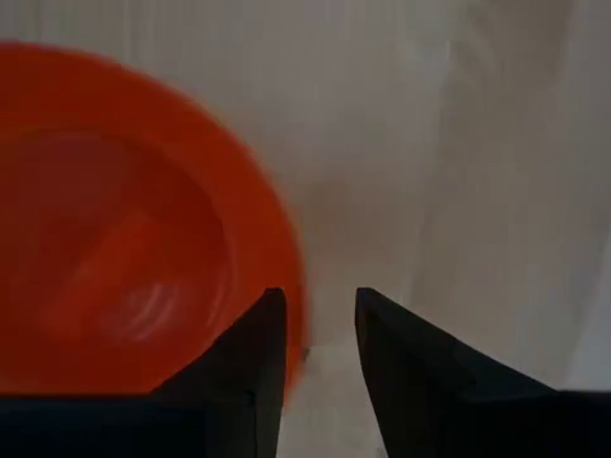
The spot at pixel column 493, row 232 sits 17.1 cm from the camera.
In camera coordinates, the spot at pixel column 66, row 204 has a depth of 13.2 cm.
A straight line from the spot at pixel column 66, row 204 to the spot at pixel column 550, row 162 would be 18.3 cm long.
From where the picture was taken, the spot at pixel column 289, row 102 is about 14.0 cm away.
